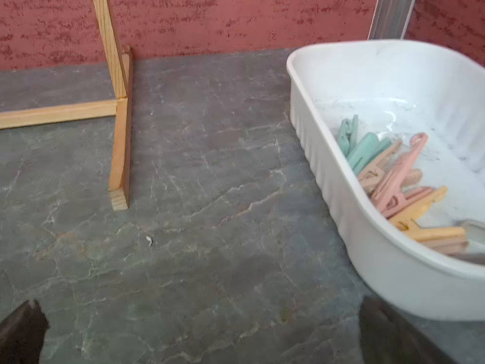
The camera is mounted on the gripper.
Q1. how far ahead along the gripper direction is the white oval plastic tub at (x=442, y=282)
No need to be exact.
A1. ~0.05 m.

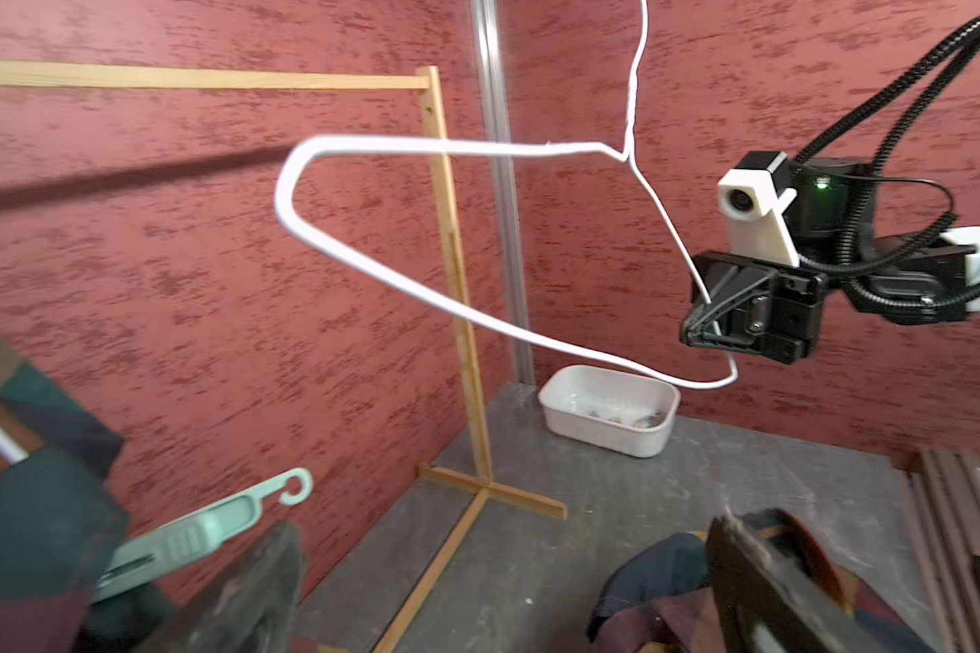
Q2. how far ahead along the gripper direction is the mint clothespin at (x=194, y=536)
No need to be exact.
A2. ~0.04 m.

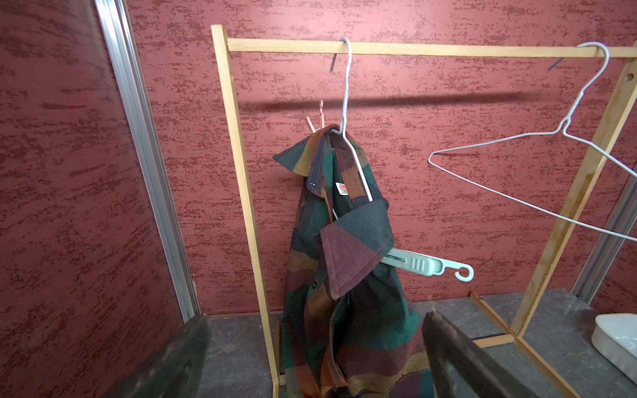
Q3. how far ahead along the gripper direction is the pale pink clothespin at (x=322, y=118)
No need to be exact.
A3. ~0.43 m.

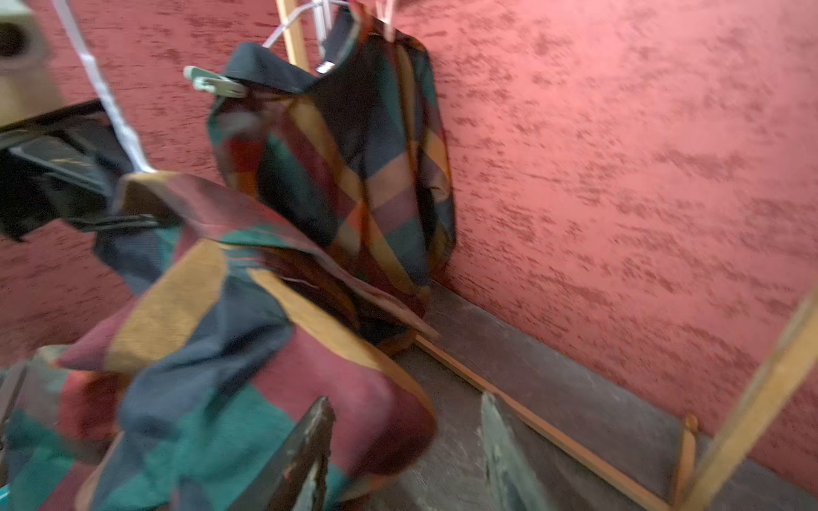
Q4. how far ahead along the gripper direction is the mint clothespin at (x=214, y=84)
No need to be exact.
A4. ~0.26 m.

